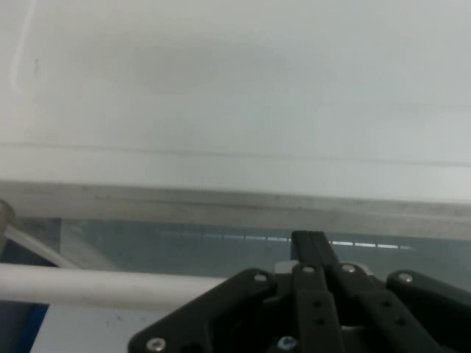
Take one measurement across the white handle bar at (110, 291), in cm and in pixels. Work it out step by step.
True size ≈ 1.7 cm
Opposite edges: (110, 307), (112, 272)
Apparent size = √((112 − 110)² + (307 − 272)²) = 35 px
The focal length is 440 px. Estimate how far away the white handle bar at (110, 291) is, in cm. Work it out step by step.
Distance from the camera = focal length × true size ÷ apparent size = 440 × 1.7 ÷ 35 = 21.4 cm
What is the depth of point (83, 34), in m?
0.267
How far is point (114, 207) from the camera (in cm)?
24.5
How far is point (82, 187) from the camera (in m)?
0.230
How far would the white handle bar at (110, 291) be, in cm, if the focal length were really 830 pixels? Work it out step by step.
Distance from the camera = focal length × true size ÷ apparent size = 830 × 1.7 ÷ 35 = 40.3 cm
